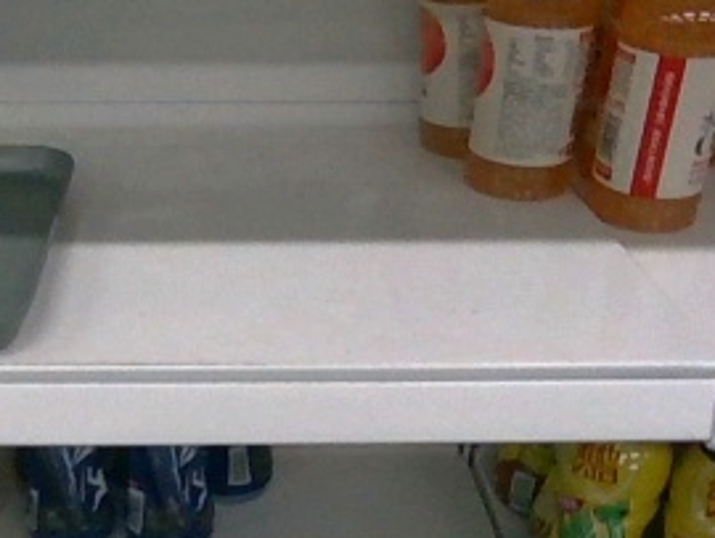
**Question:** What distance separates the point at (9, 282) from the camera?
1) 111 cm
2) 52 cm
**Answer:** 2

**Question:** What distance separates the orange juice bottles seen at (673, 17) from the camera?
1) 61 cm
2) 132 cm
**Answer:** 1

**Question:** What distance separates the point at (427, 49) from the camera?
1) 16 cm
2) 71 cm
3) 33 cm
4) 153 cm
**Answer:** 2

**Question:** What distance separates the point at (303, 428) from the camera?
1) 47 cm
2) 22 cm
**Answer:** 1

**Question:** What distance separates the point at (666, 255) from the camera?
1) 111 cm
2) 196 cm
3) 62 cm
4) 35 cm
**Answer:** 3

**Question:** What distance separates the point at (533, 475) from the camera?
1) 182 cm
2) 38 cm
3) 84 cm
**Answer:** 3

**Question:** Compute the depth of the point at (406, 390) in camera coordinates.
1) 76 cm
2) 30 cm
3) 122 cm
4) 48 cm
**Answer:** 4

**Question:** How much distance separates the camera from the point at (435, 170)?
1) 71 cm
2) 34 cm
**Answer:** 1

